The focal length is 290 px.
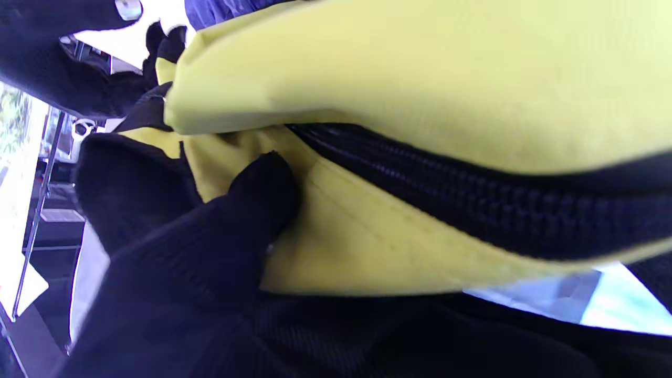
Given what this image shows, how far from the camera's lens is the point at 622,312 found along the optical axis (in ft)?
1.185

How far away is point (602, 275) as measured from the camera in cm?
37.2

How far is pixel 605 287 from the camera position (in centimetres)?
37.0
